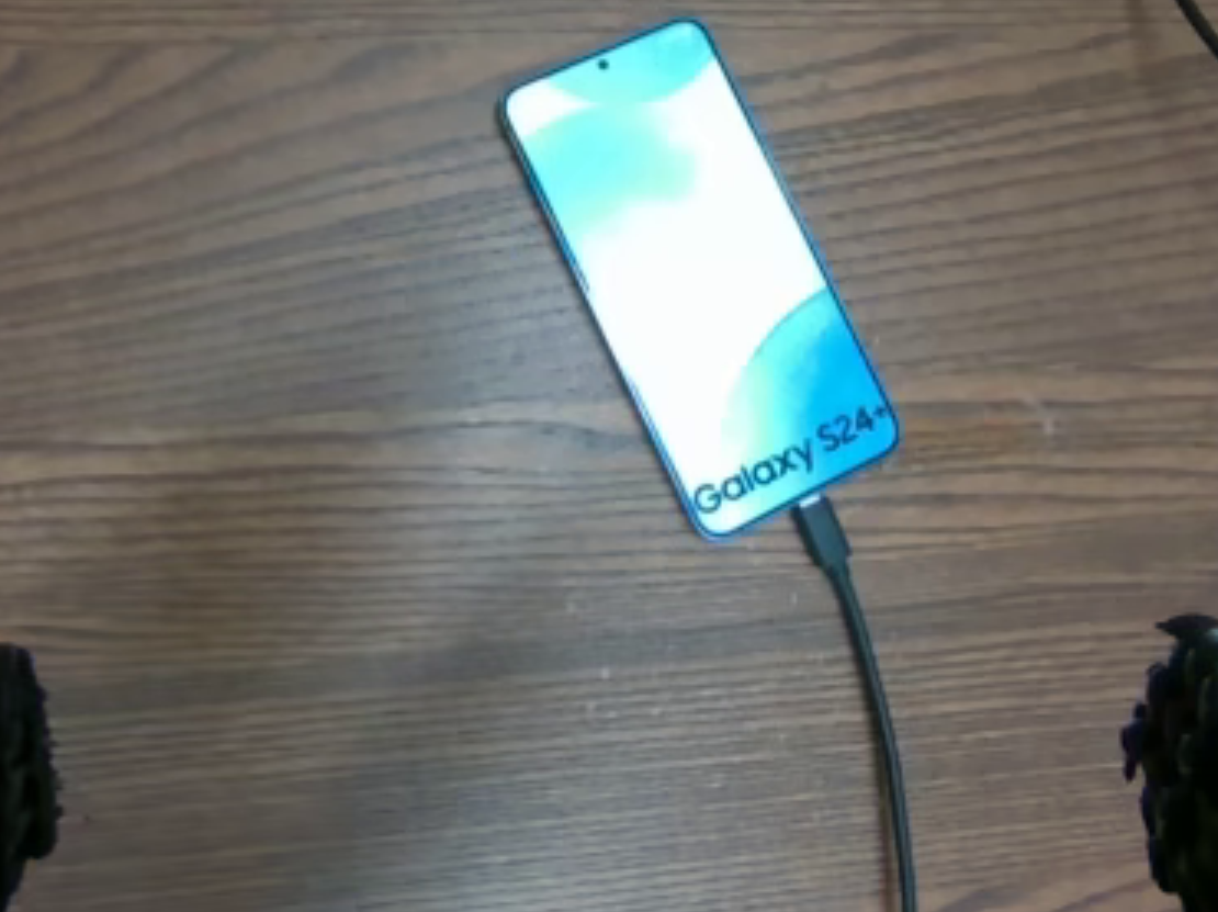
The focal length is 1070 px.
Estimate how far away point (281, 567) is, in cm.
32.2
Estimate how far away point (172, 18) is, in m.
0.338
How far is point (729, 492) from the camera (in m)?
0.335
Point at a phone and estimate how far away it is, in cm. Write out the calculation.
Location: (676, 225)
Edge pixels: (593, 56), (806, 494)
Span in pixels = sqrt((806 - 593)^2 + (494 - 56)^2) = 487 px
Actual span ≈ 15.6 cm
Distance from the camera = focal length * actual span / span in pixels = 1070 * 15.6 / 487 = 34.3 cm
